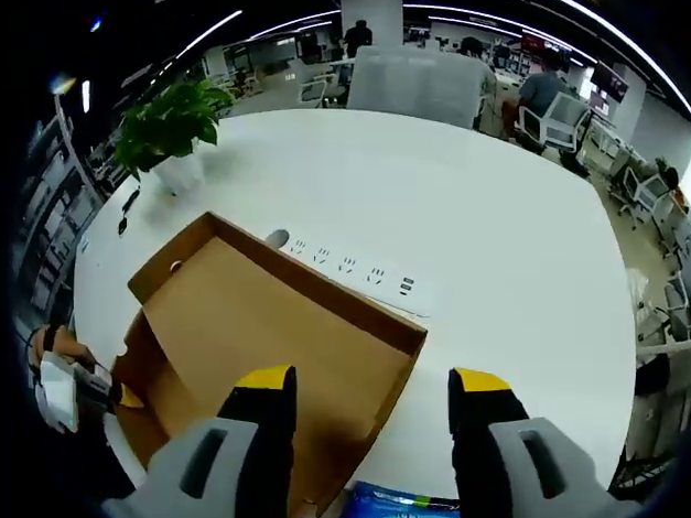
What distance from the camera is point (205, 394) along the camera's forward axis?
0.506 ft

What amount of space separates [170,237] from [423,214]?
547 mm

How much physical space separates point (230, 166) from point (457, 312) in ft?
2.140

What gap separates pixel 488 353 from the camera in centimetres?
22.1

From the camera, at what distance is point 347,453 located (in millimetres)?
128

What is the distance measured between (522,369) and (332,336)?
0.236m

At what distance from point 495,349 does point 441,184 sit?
0.313 metres

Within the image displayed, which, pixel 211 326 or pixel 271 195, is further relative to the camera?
pixel 271 195

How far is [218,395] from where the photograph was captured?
6.11 inches

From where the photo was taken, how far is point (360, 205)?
0.389 metres

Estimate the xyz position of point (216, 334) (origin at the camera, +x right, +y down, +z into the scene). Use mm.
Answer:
(-129, 73, 195)

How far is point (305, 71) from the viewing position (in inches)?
95.31

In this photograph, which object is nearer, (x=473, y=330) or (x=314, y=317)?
(x=314, y=317)

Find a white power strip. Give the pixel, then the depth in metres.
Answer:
(346, 267), 0.319 metres

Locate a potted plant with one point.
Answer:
(170, 129)

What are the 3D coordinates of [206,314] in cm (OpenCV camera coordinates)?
(-14.9, 5.7, 21.0)

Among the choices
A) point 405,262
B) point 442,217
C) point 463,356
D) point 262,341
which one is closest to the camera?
point 262,341

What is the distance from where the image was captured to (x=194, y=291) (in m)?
0.230

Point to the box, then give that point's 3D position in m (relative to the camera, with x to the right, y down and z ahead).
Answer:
(258, 327), at (-0.083, 0.064, 0.202)

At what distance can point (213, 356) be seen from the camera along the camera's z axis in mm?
180

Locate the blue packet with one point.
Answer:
(396, 509)
